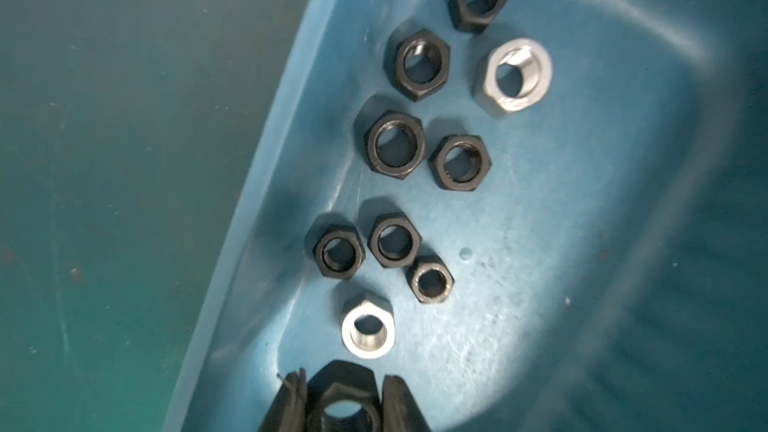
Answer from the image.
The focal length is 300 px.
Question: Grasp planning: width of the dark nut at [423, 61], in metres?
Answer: 0.020 meters

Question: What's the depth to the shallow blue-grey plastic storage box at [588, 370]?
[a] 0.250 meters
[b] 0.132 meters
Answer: b

